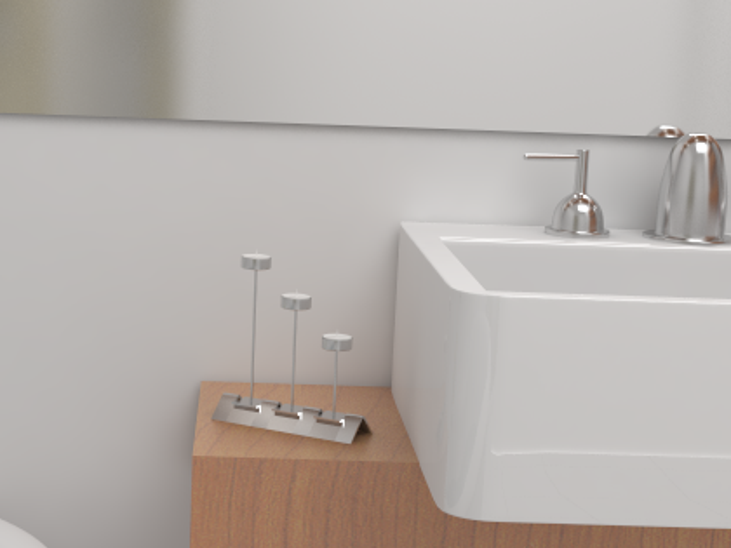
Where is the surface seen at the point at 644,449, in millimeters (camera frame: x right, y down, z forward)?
(262, 166, 1466)

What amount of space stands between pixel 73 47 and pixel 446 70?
46 cm

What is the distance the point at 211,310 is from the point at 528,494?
635mm

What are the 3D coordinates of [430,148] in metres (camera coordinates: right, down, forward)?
(0.08, -0.16, 1.96)

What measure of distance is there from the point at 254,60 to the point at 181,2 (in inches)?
4.5

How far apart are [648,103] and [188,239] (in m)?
0.60

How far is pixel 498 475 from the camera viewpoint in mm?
1459

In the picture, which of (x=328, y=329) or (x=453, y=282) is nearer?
(x=453, y=282)

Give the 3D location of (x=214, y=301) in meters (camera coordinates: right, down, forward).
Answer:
(-0.19, 0.04, 1.97)

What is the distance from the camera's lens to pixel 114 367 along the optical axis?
1.97 meters

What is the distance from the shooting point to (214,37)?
6.25 ft

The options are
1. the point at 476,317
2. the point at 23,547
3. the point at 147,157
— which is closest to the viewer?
the point at 476,317

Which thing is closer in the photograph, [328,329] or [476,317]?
[476,317]

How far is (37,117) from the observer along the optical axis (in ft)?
6.27

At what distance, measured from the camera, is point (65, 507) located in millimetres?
1992

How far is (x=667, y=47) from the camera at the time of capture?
6.40 feet

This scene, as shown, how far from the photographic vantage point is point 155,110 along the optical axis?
1.91m

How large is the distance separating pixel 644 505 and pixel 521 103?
645mm

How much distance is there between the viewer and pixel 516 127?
1953 millimetres

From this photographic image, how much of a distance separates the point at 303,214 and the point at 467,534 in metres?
0.50

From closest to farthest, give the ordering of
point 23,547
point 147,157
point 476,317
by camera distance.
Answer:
point 476,317 → point 23,547 → point 147,157

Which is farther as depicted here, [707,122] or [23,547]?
[707,122]

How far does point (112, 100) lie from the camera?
1.91m
